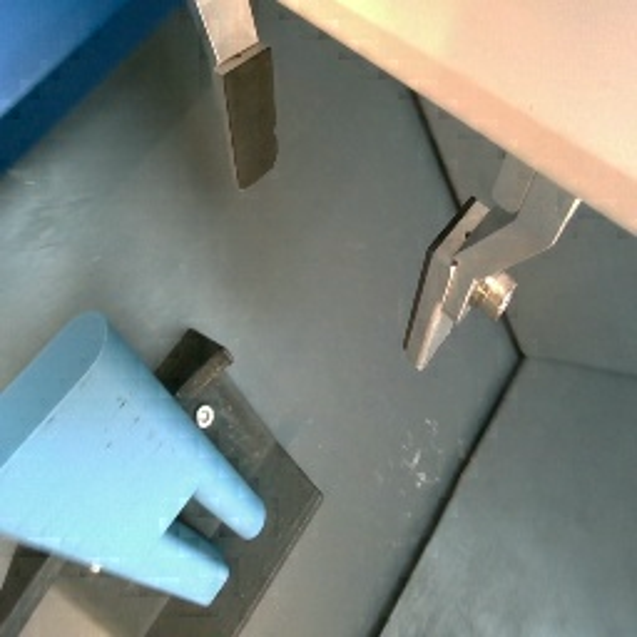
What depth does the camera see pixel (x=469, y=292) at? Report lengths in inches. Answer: Approx. 4.3 in
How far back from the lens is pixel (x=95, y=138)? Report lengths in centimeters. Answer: Approx. 20.1 cm
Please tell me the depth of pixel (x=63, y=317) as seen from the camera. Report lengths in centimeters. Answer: Approx. 19.8 cm
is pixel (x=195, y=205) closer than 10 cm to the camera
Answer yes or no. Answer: No
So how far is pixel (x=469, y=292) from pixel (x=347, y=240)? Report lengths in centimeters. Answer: Approx. 17.0 cm
